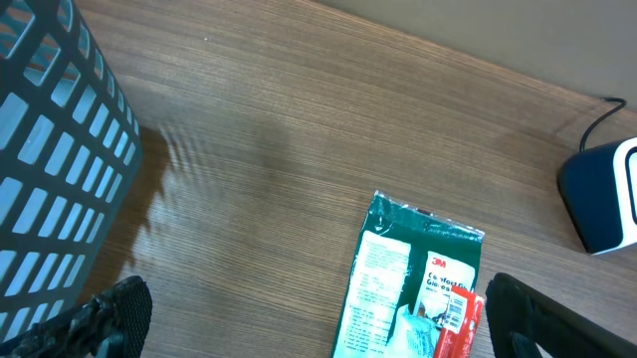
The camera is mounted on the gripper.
[request] If the gripper must move toward the green packet @ x=416, y=255, should it shift right or left in this view?
[reply] right
[request] Compared with the spot now at the image centre, does the green packet @ x=416, y=255 slip out of the picture earlier or later when the camera turns left?
[reply] earlier
